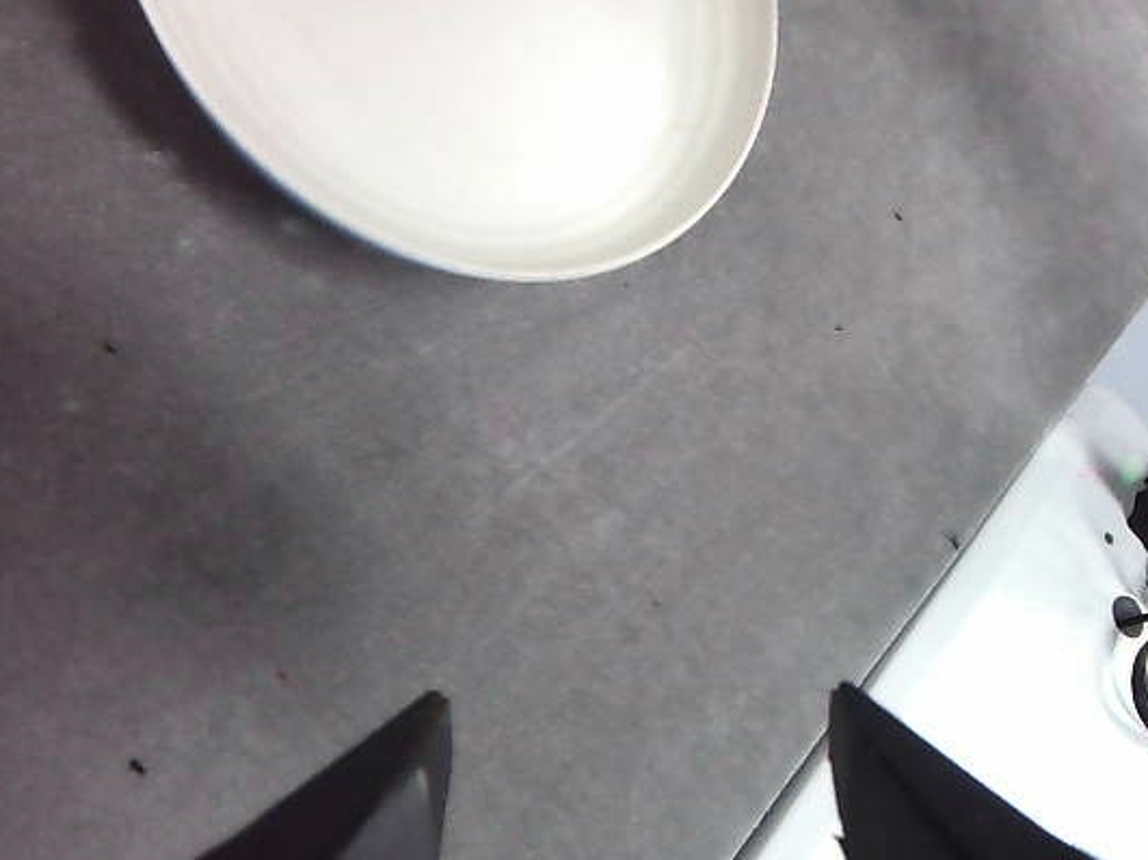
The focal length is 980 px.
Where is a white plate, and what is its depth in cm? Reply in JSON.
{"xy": [528, 122], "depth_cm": 38.3}
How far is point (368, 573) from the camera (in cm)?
30.9
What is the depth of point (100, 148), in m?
0.309
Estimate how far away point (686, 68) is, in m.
0.404
